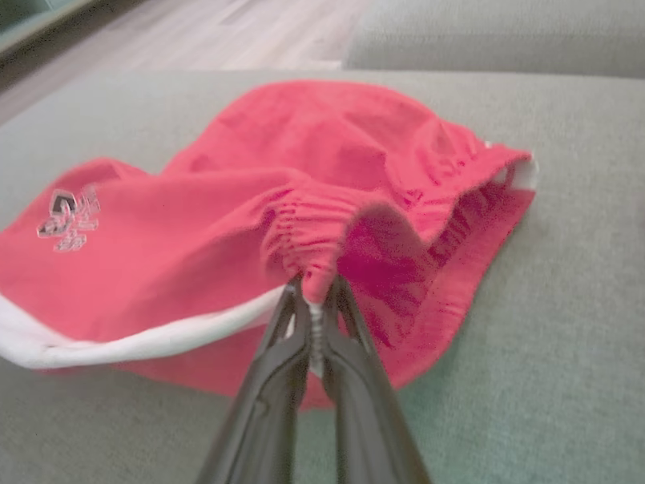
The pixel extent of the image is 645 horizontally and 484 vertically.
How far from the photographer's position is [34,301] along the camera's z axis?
0.192 m

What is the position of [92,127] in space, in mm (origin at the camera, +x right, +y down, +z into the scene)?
(-242, -121, 409)

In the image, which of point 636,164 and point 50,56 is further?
point 50,56

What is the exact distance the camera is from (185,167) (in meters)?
0.219

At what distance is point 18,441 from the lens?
19.6cm

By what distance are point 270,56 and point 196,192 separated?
134.8 centimetres

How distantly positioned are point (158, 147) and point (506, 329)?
0.995ft

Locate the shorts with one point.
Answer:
(247,209)

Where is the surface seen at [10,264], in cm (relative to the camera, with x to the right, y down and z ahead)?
(-17.5, 1.2, 21.2)

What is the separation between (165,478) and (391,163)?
179mm

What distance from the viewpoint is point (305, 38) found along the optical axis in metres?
1.437

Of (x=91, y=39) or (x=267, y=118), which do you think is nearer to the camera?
(x=267, y=118)

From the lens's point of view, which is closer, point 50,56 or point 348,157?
point 348,157

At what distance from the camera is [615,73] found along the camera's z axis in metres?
0.443

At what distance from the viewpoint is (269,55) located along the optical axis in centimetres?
138.6

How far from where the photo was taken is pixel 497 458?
14.7cm

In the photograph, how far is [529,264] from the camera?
0.196m

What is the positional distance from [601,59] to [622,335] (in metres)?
0.412
